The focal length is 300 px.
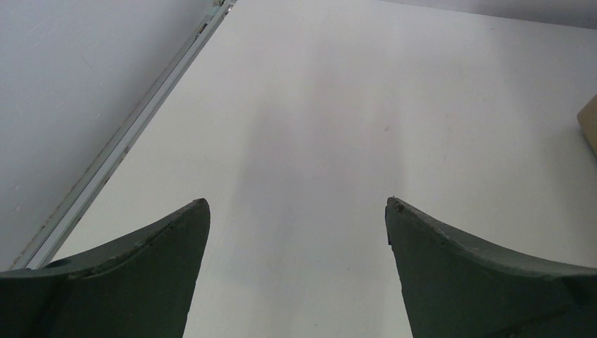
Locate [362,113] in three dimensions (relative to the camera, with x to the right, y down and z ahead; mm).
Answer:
(66, -60, 320)

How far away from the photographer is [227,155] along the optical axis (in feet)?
0.949

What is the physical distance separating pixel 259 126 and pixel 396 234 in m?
0.208

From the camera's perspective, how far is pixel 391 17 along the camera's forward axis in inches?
16.59

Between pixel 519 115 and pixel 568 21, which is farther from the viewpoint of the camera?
pixel 568 21

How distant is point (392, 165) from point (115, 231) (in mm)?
248

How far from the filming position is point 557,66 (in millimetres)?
363

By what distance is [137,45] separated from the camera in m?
0.358

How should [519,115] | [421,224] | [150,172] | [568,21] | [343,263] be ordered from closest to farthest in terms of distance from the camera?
[421,224] → [343,263] → [150,172] → [519,115] → [568,21]

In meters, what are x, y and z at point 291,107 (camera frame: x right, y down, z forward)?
(-0.009, -0.067, 0.325)

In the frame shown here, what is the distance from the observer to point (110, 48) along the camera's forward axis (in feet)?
1.057

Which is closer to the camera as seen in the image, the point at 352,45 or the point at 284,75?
the point at 284,75

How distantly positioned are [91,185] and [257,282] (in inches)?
7.65

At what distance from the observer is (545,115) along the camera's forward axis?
0.318m

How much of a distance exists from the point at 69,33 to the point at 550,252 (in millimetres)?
454

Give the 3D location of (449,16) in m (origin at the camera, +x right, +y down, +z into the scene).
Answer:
(0.211, -0.217, 0.423)

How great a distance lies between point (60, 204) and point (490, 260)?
0.347 meters

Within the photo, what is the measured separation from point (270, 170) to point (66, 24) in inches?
8.96

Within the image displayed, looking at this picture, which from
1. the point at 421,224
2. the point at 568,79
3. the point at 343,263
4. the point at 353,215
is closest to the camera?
the point at 421,224

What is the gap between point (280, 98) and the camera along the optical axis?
1.090 feet

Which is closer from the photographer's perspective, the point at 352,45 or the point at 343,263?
the point at 343,263

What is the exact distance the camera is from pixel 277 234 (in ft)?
0.806

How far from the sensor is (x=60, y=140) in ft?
0.938
